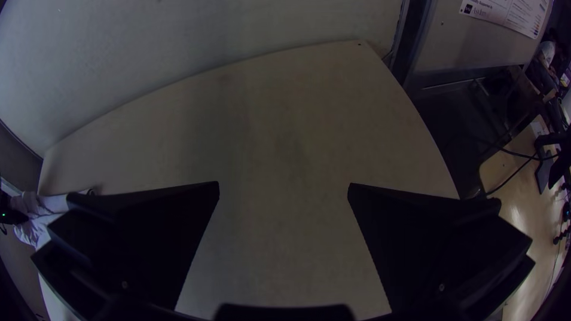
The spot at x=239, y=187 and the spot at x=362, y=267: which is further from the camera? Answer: the spot at x=239, y=187
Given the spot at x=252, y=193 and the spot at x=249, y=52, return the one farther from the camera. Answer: the spot at x=249, y=52
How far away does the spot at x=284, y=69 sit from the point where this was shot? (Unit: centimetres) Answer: approximately 35.2cm
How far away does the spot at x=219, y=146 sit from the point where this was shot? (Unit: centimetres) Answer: approximately 29.8cm
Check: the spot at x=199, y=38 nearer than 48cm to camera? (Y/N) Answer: Y
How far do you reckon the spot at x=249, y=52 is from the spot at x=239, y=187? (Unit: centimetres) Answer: approximately 27.9cm
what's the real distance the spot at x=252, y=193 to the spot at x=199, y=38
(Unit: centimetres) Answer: approximately 30.7cm
